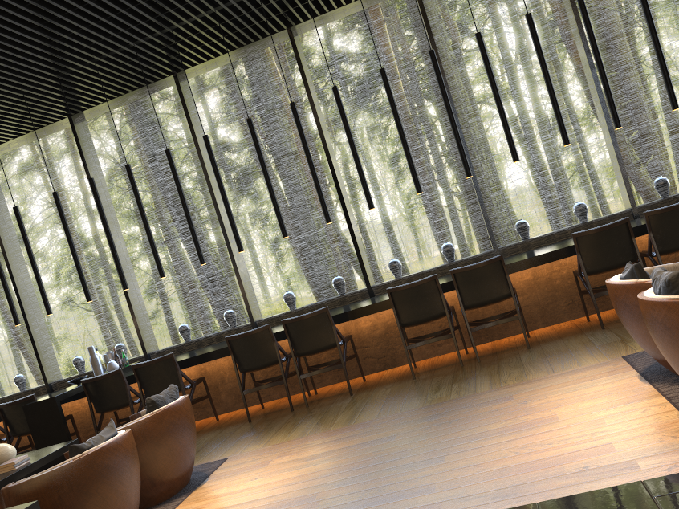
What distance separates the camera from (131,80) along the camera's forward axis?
8.53 m

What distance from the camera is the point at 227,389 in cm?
743

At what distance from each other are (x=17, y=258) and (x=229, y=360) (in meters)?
3.75

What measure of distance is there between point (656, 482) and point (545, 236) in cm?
550

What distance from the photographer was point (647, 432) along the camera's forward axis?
3.26m

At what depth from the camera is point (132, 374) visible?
286 inches

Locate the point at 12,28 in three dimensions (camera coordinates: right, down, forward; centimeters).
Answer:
(-283, -195, 617)

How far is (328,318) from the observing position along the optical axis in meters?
6.42

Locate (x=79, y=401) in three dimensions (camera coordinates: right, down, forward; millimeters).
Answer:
(-2898, 1634, 7771)

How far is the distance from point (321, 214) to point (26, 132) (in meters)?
3.97

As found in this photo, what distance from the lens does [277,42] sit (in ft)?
27.7

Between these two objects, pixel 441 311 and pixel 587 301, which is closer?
pixel 441 311

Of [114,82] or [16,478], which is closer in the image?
[16,478]

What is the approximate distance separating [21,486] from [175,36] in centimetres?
539

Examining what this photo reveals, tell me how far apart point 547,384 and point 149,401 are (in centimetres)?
261

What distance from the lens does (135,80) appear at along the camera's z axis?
27.6 feet

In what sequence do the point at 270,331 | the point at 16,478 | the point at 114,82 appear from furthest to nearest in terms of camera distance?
the point at 114,82 > the point at 270,331 > the point at 16,478

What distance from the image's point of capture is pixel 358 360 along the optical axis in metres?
6.81

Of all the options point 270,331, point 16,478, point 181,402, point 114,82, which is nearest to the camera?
point 16,478

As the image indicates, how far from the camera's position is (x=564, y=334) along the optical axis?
6.17 meters

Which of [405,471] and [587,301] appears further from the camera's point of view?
[587,301]

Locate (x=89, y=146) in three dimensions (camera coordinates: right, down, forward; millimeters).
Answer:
(-3163, -1362, 8971)

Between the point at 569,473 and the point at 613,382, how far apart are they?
1.36 m
